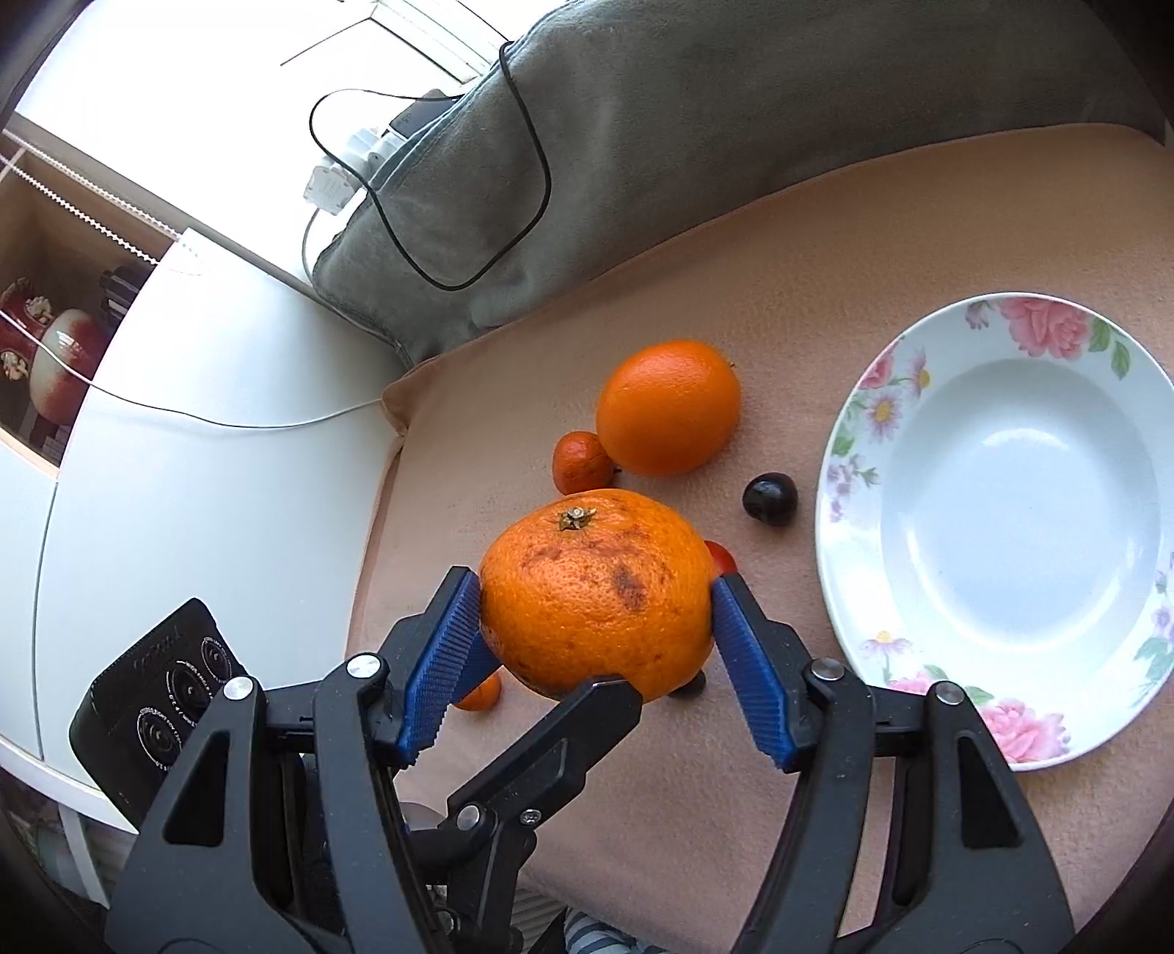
[request] Panning which way, left or right, would be a mistake if you want the dark plum centred in the shot?
[reply] left
[request] After rotating the image 360 degrees, is the small mandarin seen at (582, 461) on the left or right of the dark plum?
[reply] left
[request] To slide the peach cloth seen at (843, 243) away from the centre of the photo, which side of it should I push, left or right?
[reply] left
